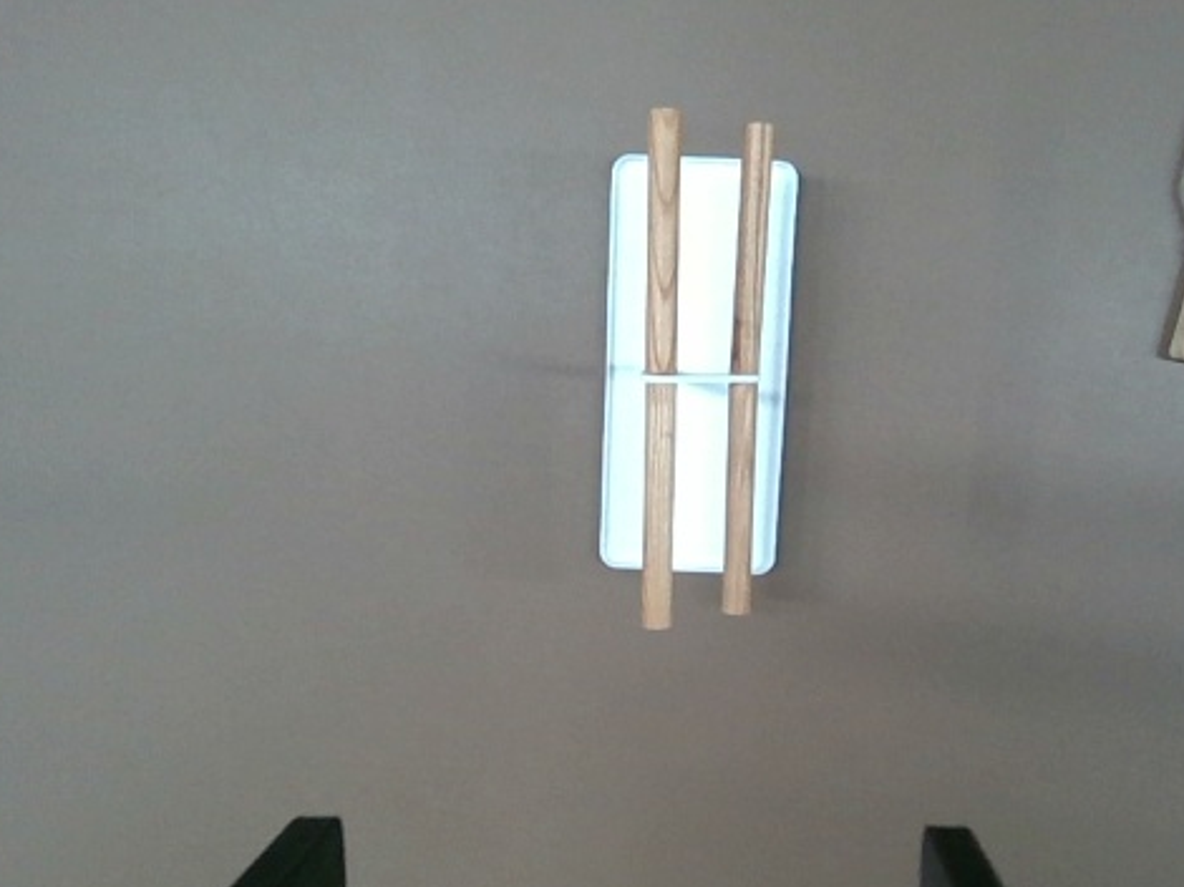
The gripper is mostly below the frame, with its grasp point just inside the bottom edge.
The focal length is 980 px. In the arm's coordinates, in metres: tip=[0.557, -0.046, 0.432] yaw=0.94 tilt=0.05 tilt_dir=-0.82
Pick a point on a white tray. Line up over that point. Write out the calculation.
White tray: at (699, 439)
Going straight down, the gripper lands at: (684, 527)
Offset right in the picture: about 0.009 m
Offset up in the picture: about 0.050 m
Picture right, in the arm's axes = (cos(yaw), sin(yaw)) = (cos(0.94), sin(0.94)) = (0.590, 0.808)
Picture up, in the arm's axes = (-sin(yaw), cos(yaw)) = (-0.808, 0.590)
Move = offset right * picture right + offset up * picture up = 0.009 * (0.590, 0.808) + 0.050 * (-0.808, 0.590) = (-0.035, 0.037) m
Target = tip + move = (0.557, -0.046) + (-0.035, 0.037) = (0.522, -0.009) m
Distance to move = sqrt((-0.035)^2 + 0.037^2) = 0.051 m
Lined up before the move (within 0.02 m)? 0.051 >= 0.02, so no
